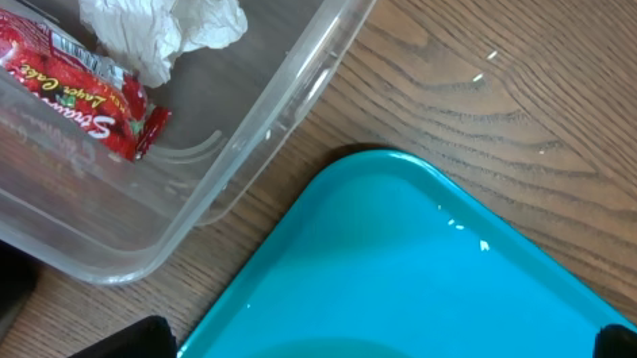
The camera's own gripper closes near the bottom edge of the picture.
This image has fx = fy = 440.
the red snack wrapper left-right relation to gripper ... left
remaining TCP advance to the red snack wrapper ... 12.1 cm
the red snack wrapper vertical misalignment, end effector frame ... 3.1 cm up
